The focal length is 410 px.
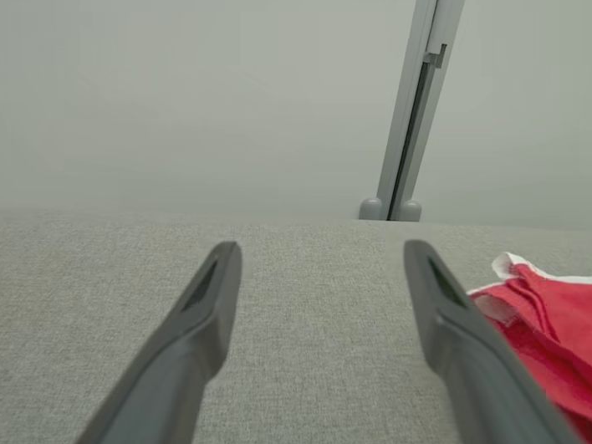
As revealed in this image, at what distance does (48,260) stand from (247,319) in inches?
6.08

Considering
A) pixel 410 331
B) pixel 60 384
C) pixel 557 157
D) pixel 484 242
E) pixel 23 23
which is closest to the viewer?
pixel 60 384

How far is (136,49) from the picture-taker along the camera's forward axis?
598 millimetres

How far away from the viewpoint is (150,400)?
0.207 feet

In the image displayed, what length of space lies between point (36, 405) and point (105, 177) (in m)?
0.55

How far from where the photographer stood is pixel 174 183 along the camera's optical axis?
2.307ft

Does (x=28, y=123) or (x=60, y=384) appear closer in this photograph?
(x=60, y=384)

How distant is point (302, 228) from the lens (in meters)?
0.37

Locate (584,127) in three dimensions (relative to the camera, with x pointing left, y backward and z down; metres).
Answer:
(-0.504, -0.672, -0.166)

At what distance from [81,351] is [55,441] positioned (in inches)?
2.01

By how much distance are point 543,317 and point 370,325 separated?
3.85 inches

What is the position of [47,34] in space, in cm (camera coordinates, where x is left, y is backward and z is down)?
(33.8, -58.4, -25.6)

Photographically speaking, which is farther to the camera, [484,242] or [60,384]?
[484,242]

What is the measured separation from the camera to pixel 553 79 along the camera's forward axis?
630 millimetres

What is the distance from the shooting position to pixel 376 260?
1.072 feet

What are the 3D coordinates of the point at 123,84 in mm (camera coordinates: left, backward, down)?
(249, -621, -200)

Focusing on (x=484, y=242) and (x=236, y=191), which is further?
(x=236, y=191)

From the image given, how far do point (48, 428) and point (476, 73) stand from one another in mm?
675

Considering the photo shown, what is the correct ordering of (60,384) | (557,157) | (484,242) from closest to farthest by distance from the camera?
(60,384) < (484,242) < (557,157)

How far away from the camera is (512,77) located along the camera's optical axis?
629 millimetres

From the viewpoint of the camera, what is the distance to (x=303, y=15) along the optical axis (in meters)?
0.58

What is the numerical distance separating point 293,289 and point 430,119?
1.620ft

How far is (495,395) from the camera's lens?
0.207ft
